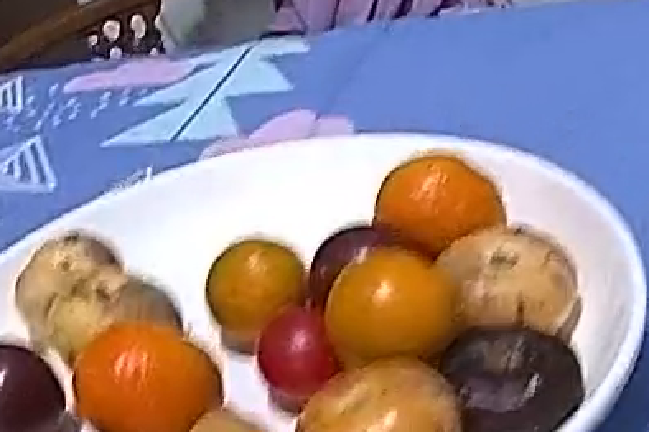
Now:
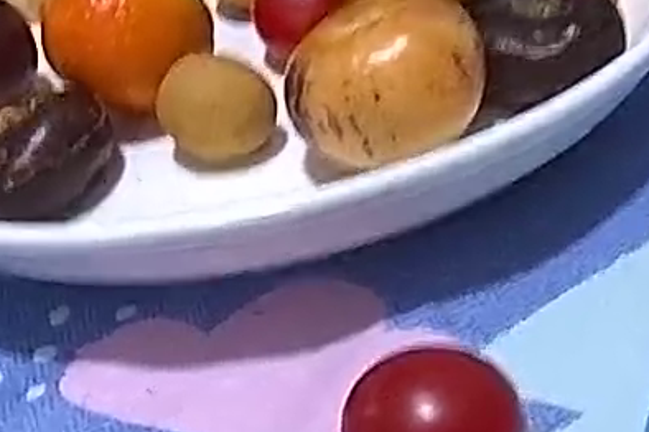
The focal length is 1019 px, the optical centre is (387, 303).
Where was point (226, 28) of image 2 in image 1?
[233, 368]
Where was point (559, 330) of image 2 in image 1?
out of view
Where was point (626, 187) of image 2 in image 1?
out of view
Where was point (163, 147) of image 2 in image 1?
out of view
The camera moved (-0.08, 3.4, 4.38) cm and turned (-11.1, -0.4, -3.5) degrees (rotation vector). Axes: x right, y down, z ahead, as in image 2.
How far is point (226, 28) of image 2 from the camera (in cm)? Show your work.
Same point in image 1: (233, 368)
Lens distortion: too large to triangulate
Depth ≈ 30.6 cm
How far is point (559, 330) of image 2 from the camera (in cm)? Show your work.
Same point in image 1: out of view, so can't triangulate
Depth ≈ 20.6 cm
